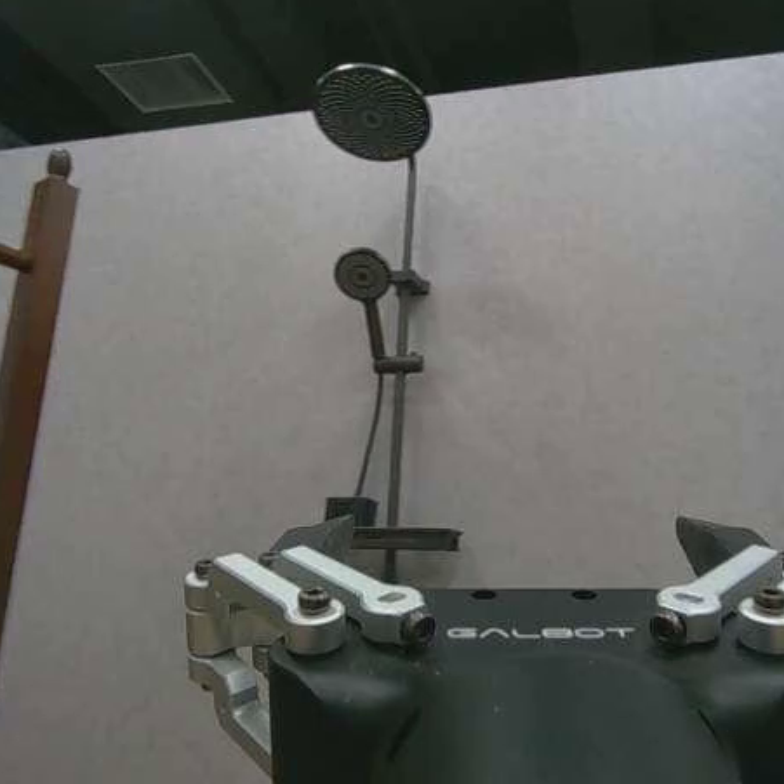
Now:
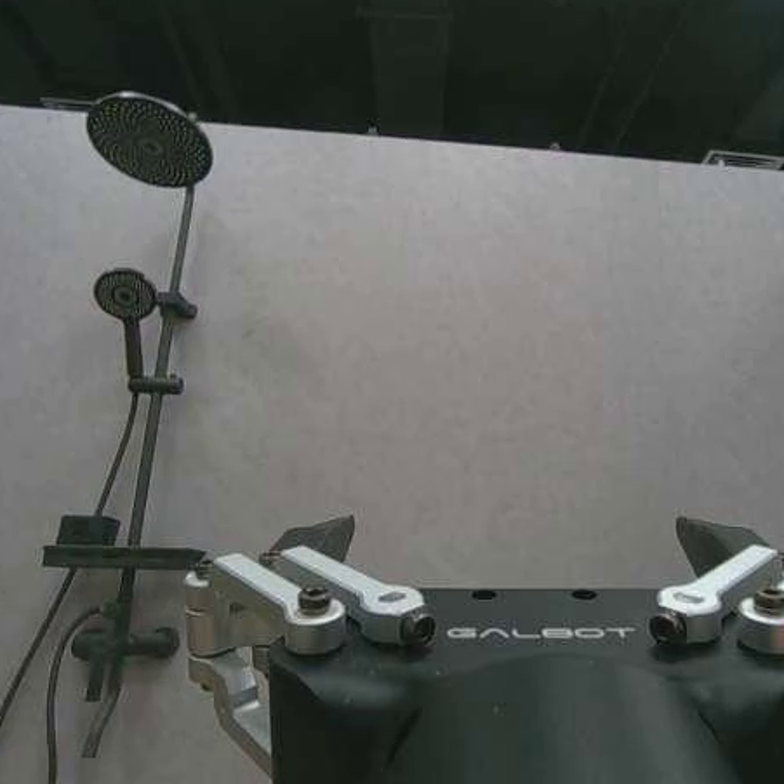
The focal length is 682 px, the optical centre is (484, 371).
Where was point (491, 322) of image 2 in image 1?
[749, 261]
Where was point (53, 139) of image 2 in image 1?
[287, 142]
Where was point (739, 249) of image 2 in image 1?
out of view
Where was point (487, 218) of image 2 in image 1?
[733, 142]
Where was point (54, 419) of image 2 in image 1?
[312, 405]
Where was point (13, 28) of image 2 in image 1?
[252, 65]
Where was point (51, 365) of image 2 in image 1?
[304, 354]
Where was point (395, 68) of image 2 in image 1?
[598, 19]
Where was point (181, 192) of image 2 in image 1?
[404, 167]
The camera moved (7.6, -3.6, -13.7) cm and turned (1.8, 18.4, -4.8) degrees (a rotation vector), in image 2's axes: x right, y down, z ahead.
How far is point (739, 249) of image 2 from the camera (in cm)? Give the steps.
Same point in image 1: out of view, so can't triangulate
Depth ≈ 179.6 cm
